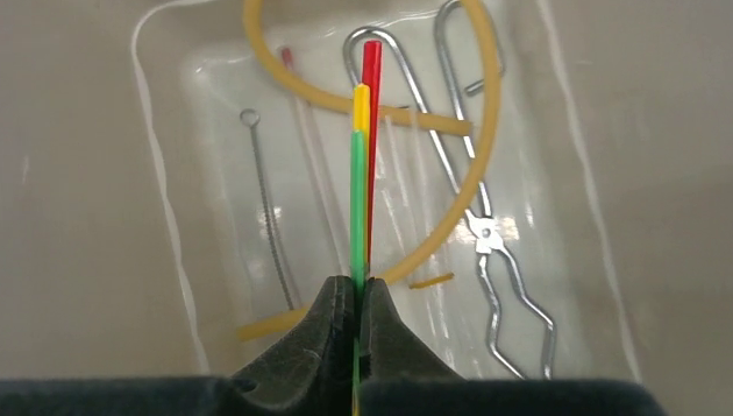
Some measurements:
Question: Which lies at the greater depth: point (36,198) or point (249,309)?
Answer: point (249,309)

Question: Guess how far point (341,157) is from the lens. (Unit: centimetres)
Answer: 25.8

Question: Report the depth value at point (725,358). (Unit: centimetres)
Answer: 15.2

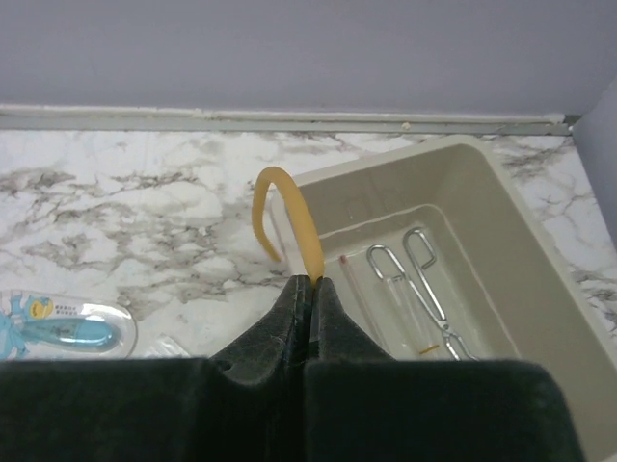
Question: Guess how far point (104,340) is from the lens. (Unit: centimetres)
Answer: 41.1

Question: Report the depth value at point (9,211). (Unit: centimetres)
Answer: 48.6

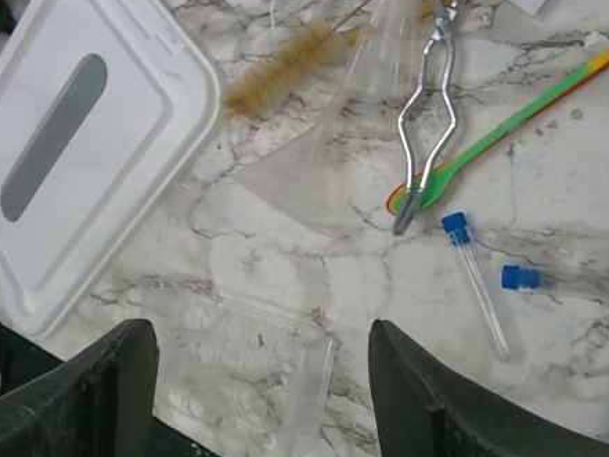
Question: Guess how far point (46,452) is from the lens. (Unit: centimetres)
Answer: 7.7

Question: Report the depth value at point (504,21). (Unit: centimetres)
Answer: 32.6

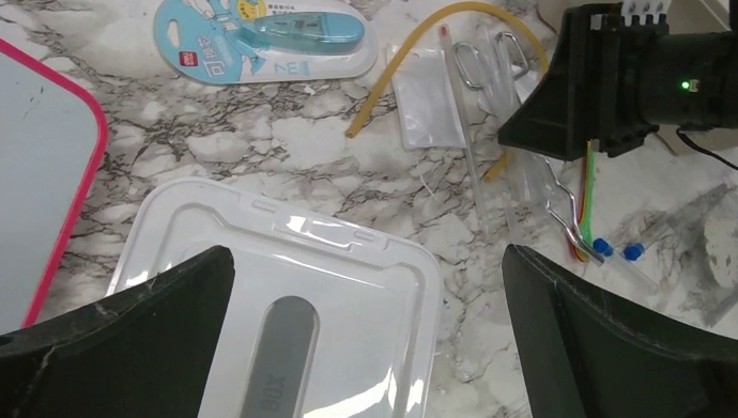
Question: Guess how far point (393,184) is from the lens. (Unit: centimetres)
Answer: 36.9

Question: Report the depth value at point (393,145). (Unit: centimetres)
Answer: 37.6

